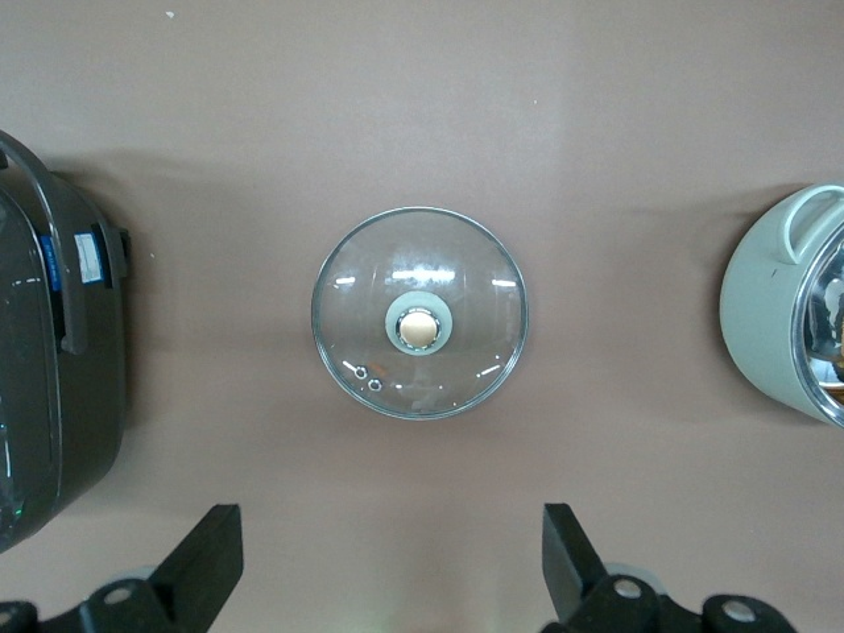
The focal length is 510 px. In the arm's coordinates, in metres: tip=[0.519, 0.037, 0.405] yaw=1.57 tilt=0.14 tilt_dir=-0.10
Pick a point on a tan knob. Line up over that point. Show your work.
Tan knob: pixel (417, 326)
Where the gripper would land: (420, 301)
Error right in the image ≈ -0.003 m
Error up in the image ≈ -0.021 m
Image right, in the arm's axes = (cos(yaw), sin(yaw)) = (cos(1.57), sin(1.57)) = (0.001, 1.000)
Image up, in the arm's axes = (-sin(yaw), cos(yaw)) = (-1.000, 0.001)
Move = error right · image right + error up · image up = -0.003 · (0.001, 1.000) + (-0.021) · (-1.000, 0.001) = (0.021, -0.003) m
Target = tip + move = (0.519, 0.037) + (0.021, -0.003) = (0.540, 0.034) m
Distance to move = √(0.021² + (-0.003)²) = 0.021 m
Lined up before the move (within 0.02 m)? 0.021 ≥ 0.02, so no
